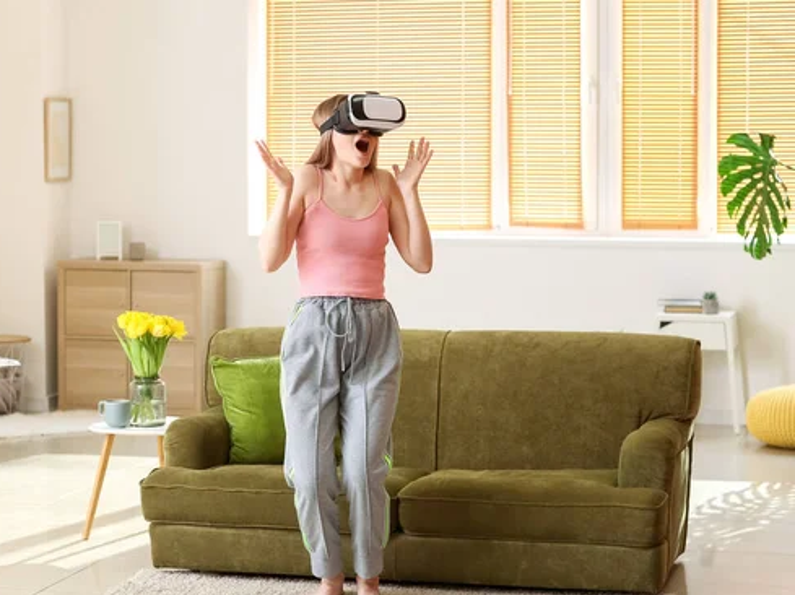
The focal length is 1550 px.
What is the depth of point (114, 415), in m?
5.46
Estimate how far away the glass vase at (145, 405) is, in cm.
551.6
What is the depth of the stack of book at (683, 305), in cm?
821.1
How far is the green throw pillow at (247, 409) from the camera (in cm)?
523.8
